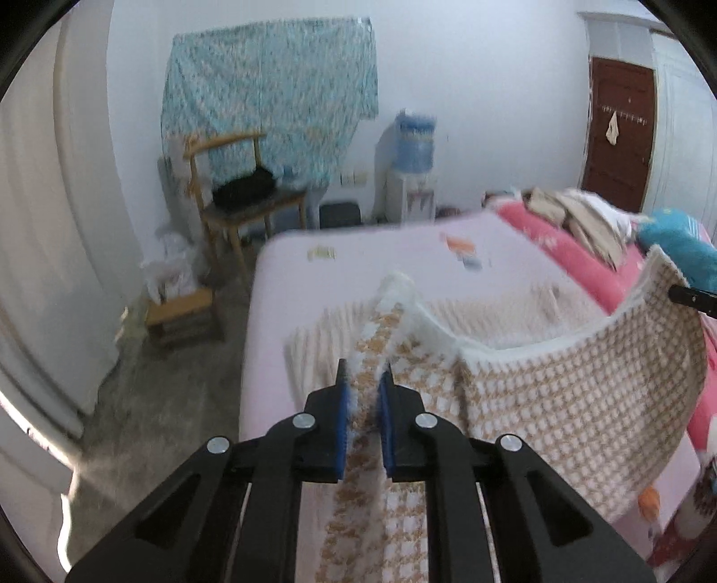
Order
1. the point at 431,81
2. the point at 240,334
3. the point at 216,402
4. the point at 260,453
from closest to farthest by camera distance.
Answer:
the point at 260,453 < the point at 216,402 < the point at 240,334 < the point at 431,81

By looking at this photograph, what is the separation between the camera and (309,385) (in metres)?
0.286

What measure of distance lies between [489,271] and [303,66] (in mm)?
1626

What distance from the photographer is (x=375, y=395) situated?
10.8cm

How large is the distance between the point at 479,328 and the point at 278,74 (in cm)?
174.8

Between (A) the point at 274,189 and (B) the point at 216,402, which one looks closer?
(B) the point at 216,402

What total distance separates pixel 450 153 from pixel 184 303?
1.823 meters

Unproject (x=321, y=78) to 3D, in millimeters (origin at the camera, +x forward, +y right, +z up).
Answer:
(1259, -227, 1351)

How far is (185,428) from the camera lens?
68.8 cm

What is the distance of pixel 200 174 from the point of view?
1222mm

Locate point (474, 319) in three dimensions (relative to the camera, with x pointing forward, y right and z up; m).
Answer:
(0.329, 0.147, -0.023)

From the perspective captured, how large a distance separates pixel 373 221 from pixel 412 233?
52.71 inches

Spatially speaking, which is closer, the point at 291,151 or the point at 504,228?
the point at 504,228

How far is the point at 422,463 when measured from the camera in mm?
65

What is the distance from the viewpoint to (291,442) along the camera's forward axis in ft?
0.229

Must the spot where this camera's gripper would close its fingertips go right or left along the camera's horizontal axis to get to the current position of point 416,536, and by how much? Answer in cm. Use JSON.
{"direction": "right", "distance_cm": 2.7}

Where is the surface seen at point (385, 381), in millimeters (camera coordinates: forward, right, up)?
(107, 11, -32)

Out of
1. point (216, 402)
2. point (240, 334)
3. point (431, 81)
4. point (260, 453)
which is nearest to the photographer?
point (260, 453)

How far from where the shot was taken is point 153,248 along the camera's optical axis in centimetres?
116.0

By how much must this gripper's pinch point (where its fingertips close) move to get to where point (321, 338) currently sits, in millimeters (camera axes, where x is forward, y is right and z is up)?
(199, -45, -10)

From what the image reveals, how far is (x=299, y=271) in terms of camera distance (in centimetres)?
49.0

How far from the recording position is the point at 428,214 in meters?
1.764

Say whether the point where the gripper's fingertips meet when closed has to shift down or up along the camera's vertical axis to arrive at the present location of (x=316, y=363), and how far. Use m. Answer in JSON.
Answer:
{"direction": "down", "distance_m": 0.036}

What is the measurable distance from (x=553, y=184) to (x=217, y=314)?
2841 millimetres

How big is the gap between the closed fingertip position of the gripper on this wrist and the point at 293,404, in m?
0.188

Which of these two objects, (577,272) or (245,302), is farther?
(245,302)

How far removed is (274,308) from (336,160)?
146.5 centimetres
